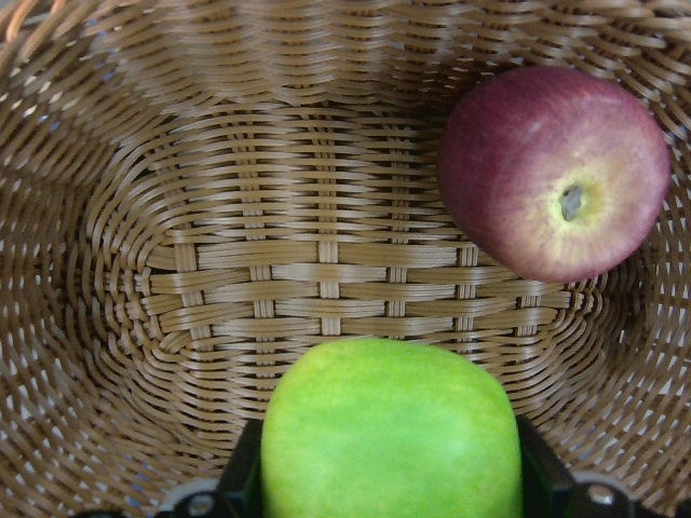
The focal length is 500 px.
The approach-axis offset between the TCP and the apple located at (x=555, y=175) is 1.2 cm.
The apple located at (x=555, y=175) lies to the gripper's right.
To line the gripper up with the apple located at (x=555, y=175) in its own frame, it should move 5.5 cm to the right and 8.4 cm up.
